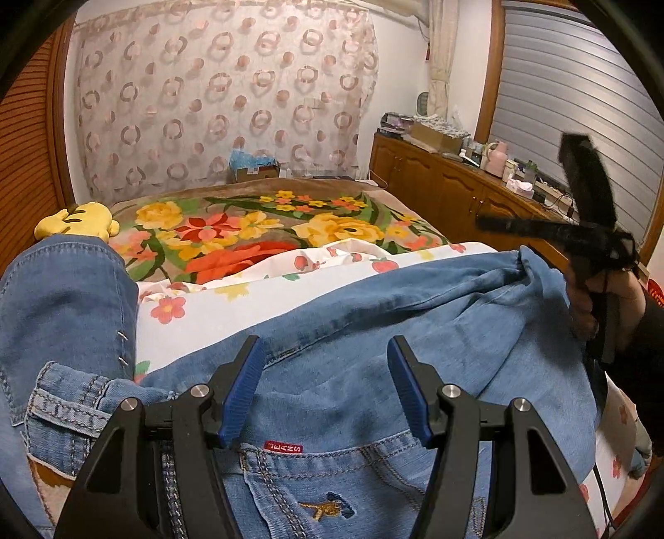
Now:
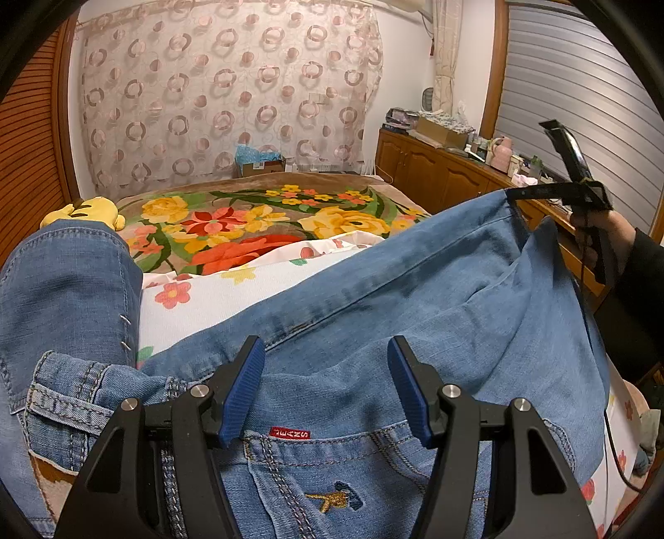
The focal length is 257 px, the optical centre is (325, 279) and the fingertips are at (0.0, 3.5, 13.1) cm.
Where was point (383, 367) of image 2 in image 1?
[373, 384]
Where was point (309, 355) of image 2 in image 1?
[297, 376]
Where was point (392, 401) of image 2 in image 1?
[381, 418]
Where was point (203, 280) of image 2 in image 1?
[198, 296]
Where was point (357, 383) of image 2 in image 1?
[347, 401]
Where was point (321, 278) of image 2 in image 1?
[312, 307]
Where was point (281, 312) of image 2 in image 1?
[271, 338]
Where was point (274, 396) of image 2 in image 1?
[266, 415]
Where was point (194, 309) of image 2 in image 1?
[188, 325]
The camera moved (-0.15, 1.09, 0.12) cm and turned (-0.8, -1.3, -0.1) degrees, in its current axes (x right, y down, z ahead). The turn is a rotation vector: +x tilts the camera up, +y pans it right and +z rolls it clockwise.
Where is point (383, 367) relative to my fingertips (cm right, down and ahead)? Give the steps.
In image 1: (373, 384)
Lens distortion: too large to triangulate
Depth: about 14.5 cm
Right of the camera: about 3.5 cm
Down from the camera: about 5.2 cm
From the fingertips = (right, down, depth) - fingertips = (3.5, 5.2, 14.5) - (0.0, 3.5, 13.1) = (3.5, 1.7, 1.4) cm
If I closed now, would that point be between the fingertips? no
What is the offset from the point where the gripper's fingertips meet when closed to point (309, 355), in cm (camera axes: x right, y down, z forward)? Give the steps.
In image 1: (297, 376)
Lens distortion: too large to triangulate
Depth: about 15.6 cm
Right of the camera: about -1.0 cm
Down from the camera: about 4.8 cm
From the fingertips = (right, down, depth) - fingertips = (-1.0, 4.8, 15.6) - (0.0, 3.5, 13.1) = (-1.0, 1.3, 2.5) cm
If I closed now, would that point be between the fingertips? no
